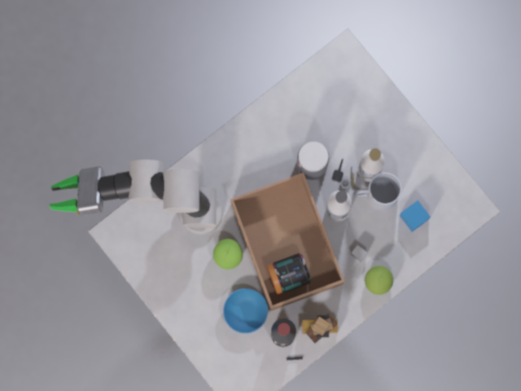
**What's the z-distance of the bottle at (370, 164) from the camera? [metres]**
3.94 metres.

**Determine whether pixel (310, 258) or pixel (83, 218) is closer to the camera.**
Pixel (310, 258).

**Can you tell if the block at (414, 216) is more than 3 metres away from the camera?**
Yes.

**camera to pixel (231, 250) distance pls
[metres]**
4.02 metres.

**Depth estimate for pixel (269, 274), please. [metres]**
4.04 metres.

